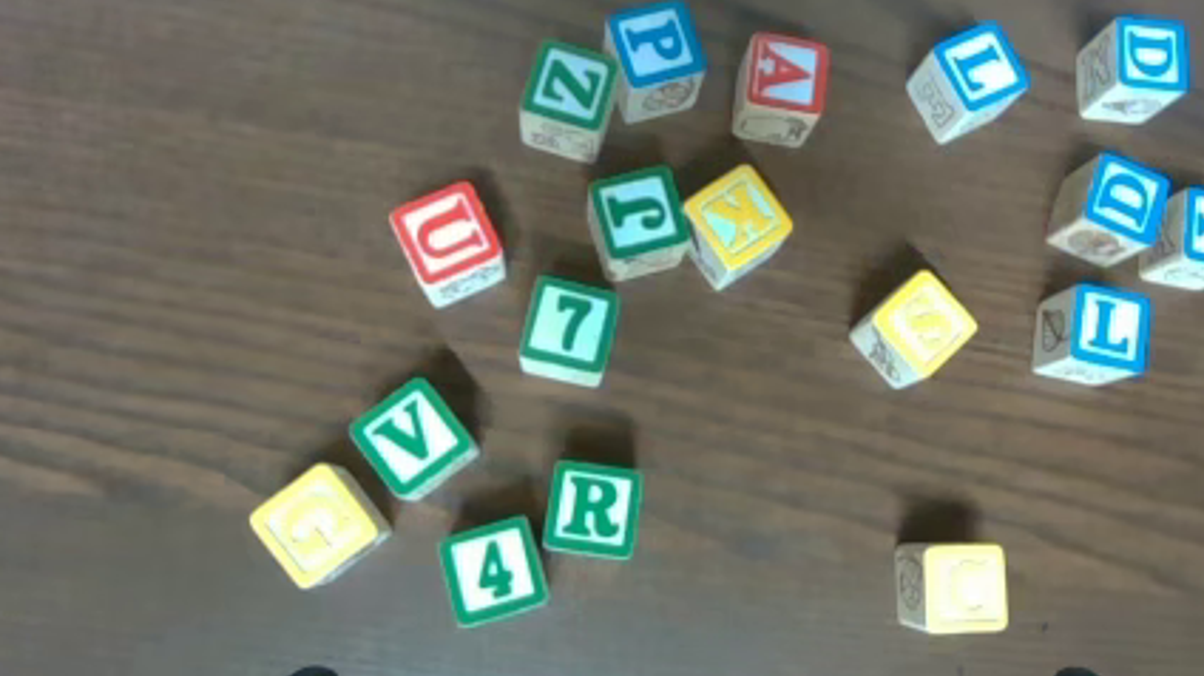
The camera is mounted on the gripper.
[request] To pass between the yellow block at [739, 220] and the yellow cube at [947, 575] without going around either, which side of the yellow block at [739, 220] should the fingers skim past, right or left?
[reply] Right
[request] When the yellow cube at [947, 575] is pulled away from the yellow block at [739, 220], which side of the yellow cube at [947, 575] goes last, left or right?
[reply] Left
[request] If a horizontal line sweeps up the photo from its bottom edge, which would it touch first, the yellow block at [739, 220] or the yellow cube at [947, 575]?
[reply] The yellow cube
